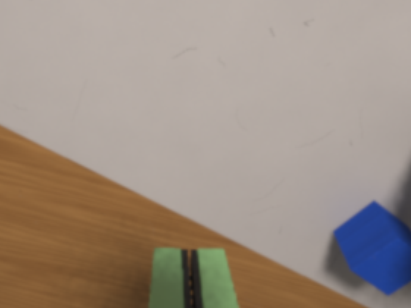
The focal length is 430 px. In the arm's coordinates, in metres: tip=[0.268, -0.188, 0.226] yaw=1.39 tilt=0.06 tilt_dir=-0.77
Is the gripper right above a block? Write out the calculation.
Block: pixel (382, 248)
Where the gripper would land: (183, 88)
Offset right in the image ≈ 0.126 m
Offset up in the image ≈ -0.089 m
Image right, in the arm's axes = (cos(yaw), sin(yaw)) = (cos(1.39), sin(1.39)) = (0.180, 0.984)
Image up, in the arm's axes = (-sin(yaw), cos(yaw)) = (-0.984, 0.180)
Move = offset right · image right + offset up · image up = 0.126 · (0.180, 0.984) + (-0.089) · (-0.984, 0.180) = (0.110, 0.108) m
New position = tip + move = (0.268, -0.188) + (0.110, 0.108) = (0.378, -0.080) m
Length of the move = √(0.110² + 0.108²) = 0.154 m
Lined up (within 0.02 m)? 0.154 ≥ 0.02, so no
